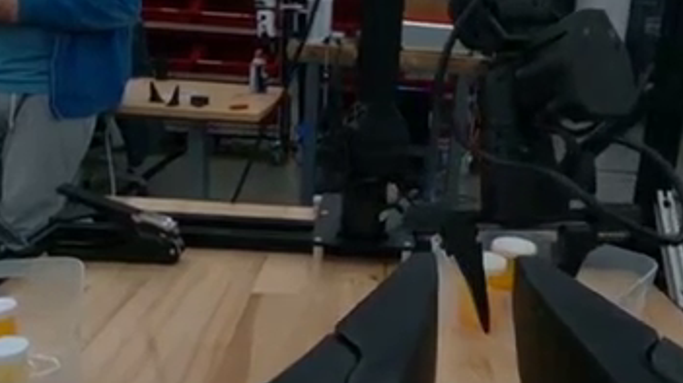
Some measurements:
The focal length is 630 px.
Before approaching the small medicine bottle at pixel x=4, y=352, the arm must first move two hundred eighty millimetres left and one hundred eighty-four millimetres down.
Along the tool axis, the small medicine bottle at pixel x=4, y=352 sits beyond the tool tip by two hundred thirty-nine millimetres.
